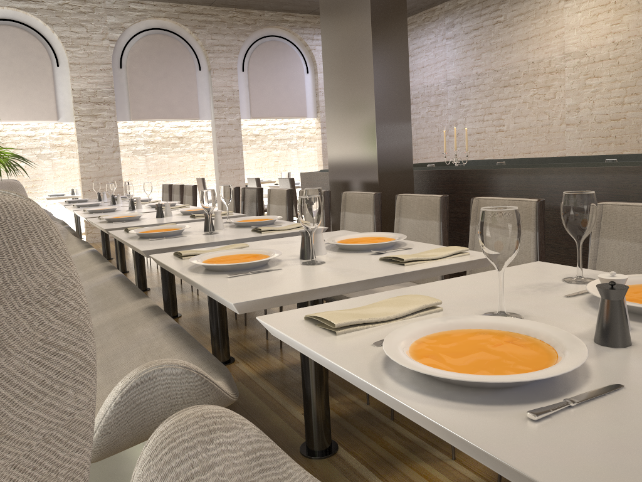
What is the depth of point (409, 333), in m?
0.899
